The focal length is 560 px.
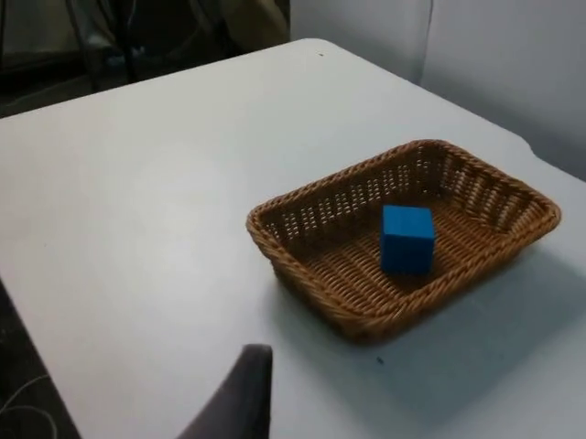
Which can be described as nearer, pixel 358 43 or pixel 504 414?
pixel 504 414

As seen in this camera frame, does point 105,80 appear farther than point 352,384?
Yes

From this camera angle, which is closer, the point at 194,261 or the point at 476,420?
the point at 476,420

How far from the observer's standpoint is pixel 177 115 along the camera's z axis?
84.5cm

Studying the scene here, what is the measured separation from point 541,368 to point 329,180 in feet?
0.922

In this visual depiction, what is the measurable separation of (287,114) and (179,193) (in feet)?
0.817

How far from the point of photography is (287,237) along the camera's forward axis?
605 millimetres

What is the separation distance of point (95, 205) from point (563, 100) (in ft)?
2.180

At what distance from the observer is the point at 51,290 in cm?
56.8

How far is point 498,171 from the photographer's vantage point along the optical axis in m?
0.637

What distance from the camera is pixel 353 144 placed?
80.2 centimetres

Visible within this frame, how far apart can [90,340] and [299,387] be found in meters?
0.200

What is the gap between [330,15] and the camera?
115.4 centimetres

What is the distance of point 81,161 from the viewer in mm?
742

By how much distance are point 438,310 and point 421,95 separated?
481 mm

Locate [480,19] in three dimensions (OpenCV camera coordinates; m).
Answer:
(0.292, -0.335, 0.873)

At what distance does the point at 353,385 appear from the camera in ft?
1.621

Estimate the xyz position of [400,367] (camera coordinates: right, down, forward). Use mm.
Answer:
(99, 121, 510)

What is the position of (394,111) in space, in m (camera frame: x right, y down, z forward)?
(0.161, -0.197, 0.884)

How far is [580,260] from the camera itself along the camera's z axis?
0.635 meters

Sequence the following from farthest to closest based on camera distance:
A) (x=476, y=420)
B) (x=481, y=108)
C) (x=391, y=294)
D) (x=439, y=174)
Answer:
1. (x=481, y=108)
2. (x=439, y=174)
3. (x=391, y=294)
4. (x=476, y=420)

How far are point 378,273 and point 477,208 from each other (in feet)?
0.544

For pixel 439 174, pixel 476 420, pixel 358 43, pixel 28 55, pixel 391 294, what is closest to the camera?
pixel 476 420
